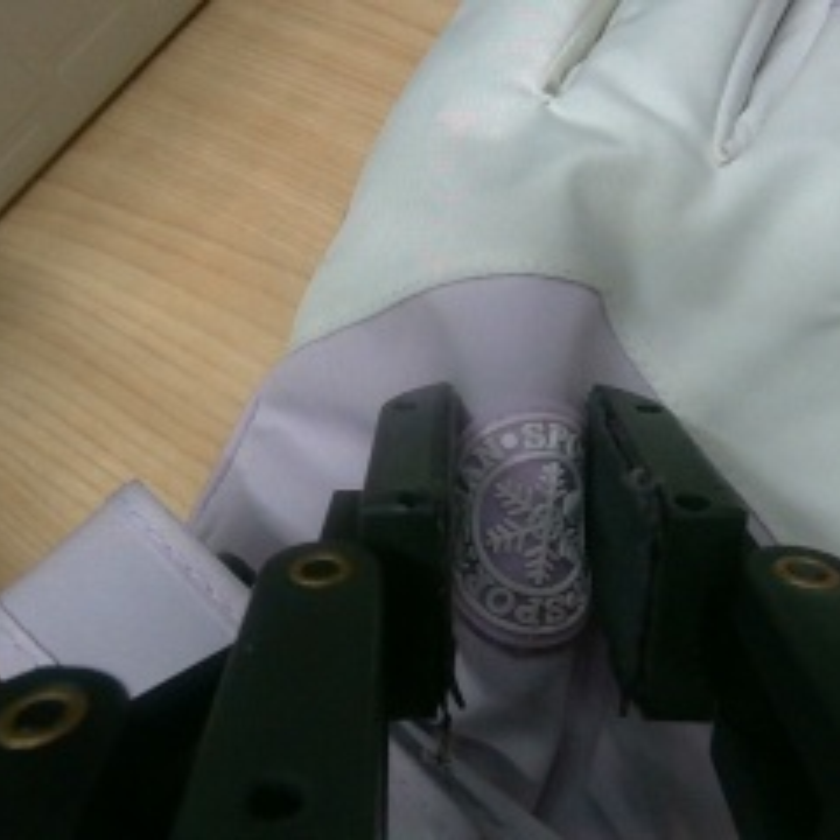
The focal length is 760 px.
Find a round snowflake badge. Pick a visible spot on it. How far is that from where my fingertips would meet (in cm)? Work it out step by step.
Where the fingertips would meet: at (503, 463), depth ≈ 11.2 cm
Round snowflake badge: at (519, 561), depth ≈ 9.6 cm
Ahead = object depth − fingertip depth = 9.6 − 11.2 = -1.6 cm
Right of the fingertips ≈ 0.1 cm
Down from the fingertips ≈ 1.1 cm
Straight-line distance = √(ahead² + right² + down²) = √((-1.6)² + 0.1² + 1.1²) = 1.9 cm
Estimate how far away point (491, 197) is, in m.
0.113
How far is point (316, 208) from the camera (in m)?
0.211
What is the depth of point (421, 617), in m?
0.075
